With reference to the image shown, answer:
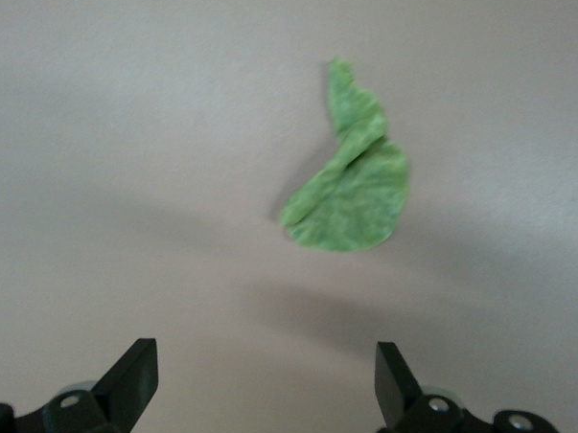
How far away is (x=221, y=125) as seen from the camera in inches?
11.82

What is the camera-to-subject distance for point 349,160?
0.929ft

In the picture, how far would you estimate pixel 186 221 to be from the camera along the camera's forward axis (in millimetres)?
315

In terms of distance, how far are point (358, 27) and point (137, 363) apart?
0.269m

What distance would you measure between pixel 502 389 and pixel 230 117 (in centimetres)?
32.7

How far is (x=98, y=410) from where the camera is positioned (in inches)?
4.13

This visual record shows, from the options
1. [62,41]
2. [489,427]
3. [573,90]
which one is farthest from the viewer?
[62,41]

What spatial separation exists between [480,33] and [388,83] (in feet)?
0.248

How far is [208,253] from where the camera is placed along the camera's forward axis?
12.51 inches

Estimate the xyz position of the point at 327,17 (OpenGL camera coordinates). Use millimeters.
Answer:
(29, 151, -282)

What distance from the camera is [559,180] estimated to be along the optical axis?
287 millimetres

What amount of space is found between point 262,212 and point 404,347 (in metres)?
0.169

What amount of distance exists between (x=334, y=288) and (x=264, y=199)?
3.76 inches

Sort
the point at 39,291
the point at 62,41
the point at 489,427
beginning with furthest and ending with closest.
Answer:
the point at 39,291 → the point at 62,41 → the point at 489,427

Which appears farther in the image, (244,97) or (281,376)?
(281,376)

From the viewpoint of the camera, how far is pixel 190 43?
0.292 metres

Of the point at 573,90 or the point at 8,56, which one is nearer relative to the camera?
the point at 573,90

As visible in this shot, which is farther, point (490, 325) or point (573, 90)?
point (490, 325)

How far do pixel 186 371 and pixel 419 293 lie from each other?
8.60 inches

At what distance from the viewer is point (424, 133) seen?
0.290 m

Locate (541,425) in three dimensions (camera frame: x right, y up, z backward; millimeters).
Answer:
(64, -53, -93)

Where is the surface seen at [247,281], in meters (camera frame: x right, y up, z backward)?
(-0.035, -0.056, -0.319)

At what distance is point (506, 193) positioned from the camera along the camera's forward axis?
0.292 metres
